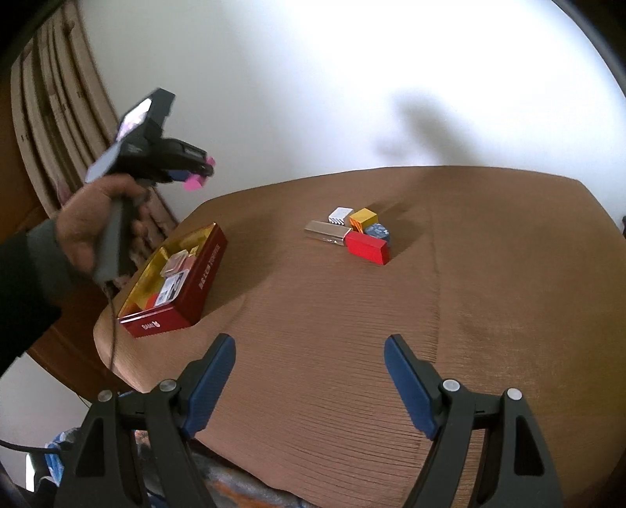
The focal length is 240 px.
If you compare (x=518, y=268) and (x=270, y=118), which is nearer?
(x=518, y=268)

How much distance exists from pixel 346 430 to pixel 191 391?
0.166 metres

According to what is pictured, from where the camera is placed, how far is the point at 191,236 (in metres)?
0.494

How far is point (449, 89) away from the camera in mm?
338

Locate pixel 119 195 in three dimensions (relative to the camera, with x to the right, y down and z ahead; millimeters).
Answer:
(-194, -73, 178)

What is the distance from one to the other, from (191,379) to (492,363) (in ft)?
0.790

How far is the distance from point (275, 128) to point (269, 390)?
1.943ft

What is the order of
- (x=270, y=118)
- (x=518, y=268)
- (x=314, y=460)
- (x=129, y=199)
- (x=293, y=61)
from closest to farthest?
(x=314, y=460) < (x=129, y=199) < (x=518, y=268) < (x=293, y=61) < (x=270, y=118)

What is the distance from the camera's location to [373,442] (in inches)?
6.33

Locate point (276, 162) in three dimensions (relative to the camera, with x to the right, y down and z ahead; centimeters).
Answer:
(-10.0, -29.6, 62.7)

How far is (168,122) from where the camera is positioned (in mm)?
613

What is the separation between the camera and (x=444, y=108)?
374 mm

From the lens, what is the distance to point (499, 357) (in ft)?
0.557

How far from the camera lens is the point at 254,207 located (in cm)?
59.9

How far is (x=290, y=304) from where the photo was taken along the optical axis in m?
0.314

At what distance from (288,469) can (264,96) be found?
0.704 meters

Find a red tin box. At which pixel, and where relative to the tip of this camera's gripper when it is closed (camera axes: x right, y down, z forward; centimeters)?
(187, 273), offset (-20.4, -2.7, 22.8)

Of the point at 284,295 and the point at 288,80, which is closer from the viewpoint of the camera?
the point at 284,295
